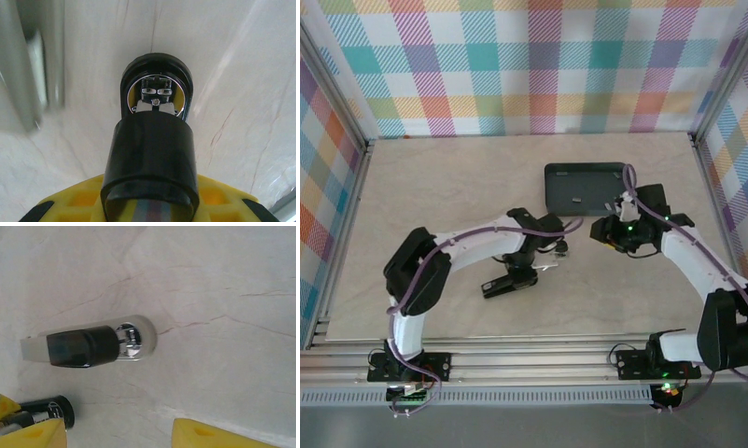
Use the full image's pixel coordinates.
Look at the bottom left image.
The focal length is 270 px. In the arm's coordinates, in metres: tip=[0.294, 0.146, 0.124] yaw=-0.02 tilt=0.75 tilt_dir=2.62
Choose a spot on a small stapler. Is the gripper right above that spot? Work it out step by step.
Small stapler: at (89, 347)
Spot straight below the gripper: (225, 366)
Offset right in the image: about -0.068 m
Offset up in the image: about 0.016 m
Image right, in the arm's axes = (cos(yaw), sin(yaw)) = (cos(-0.02), sin(-0.02)) = (1.000, -0.020)
Image up, in the arm's axes = (-sin(yaw), cos(yaw)) = (0.020, 1.000)
Move = offset right * image right + offset up * image up = -0.068 * (1.000, -0.020) + 0.016 * (0.020, 1.000) = (-0.068, 0.017) m
New position = tip + move = (0.294, 0.146) + (-0.068, 0.017) = (0.226, 0.163) m
Distance to move = sqrt((-0.068)^2 + 0.017^2) = 0.070 m
Lined up (within 0.02 m)? 0.070 >= 0.02, so no
